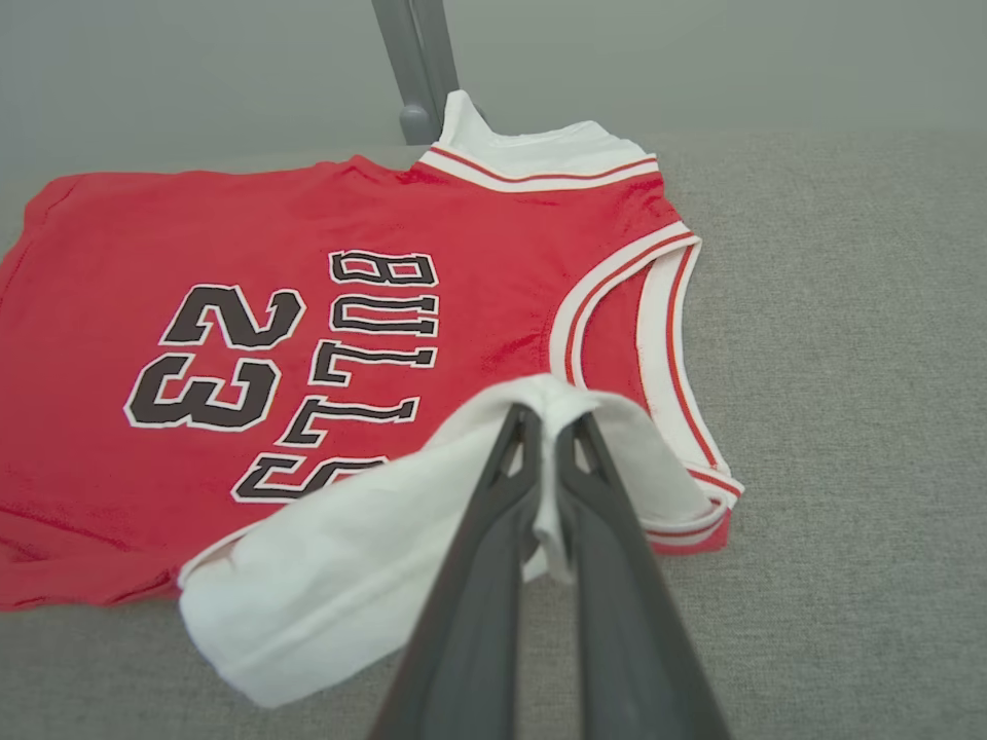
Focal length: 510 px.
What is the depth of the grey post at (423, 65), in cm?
61.9
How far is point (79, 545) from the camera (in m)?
0.215
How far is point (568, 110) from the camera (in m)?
0.625
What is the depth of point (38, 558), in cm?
21.5
